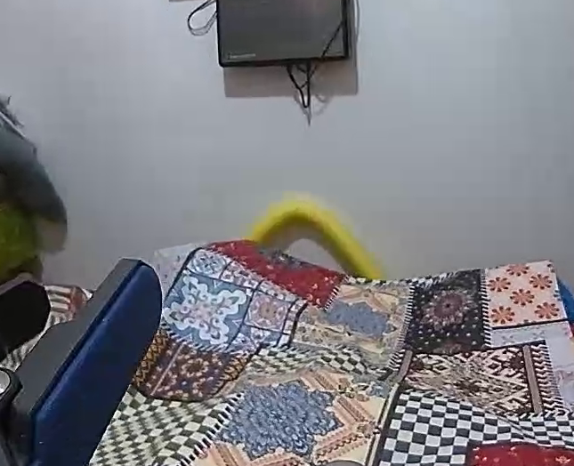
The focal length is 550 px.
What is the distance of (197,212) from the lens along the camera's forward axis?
181.7 centimetres

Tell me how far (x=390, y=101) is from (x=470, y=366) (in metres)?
0.975

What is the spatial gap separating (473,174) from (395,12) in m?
0.537

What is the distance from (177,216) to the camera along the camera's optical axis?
1839 millimetres

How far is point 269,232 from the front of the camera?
1742 millimetres

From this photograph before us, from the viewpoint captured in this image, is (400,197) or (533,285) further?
(400,197)

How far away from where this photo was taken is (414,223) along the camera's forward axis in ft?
5.434

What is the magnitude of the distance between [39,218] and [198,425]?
1.612 metres

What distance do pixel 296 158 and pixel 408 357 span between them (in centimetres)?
96.1

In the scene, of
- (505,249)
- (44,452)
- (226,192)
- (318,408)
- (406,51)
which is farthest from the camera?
(226,192)

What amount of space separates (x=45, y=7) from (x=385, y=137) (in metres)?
1.290

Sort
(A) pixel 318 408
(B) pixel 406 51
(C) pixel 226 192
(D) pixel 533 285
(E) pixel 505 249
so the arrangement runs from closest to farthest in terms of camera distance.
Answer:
1. (A) pixel 318 408
2. (D) pixel 533 285
3. (B) pixel 406 51
4. (E) pixel 505 249
5. (C) pixel 226 192

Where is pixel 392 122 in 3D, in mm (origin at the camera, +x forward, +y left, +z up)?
(1576, -308, 325)

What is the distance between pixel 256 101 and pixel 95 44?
0.617m

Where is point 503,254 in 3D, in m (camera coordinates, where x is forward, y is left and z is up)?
(1.623, -0.664, -0.084)

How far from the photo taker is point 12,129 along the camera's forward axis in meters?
1.800

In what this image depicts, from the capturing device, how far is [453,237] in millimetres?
1643

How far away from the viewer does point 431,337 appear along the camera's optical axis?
88.7 cm

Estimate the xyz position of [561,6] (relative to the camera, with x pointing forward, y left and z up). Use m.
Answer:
(1.347, -0.789, 0.638)

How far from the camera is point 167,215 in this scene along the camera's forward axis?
184.7cm

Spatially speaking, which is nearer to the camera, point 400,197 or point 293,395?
point 293,395

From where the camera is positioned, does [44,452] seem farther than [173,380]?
No

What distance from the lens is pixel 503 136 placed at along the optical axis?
1510 millimetres
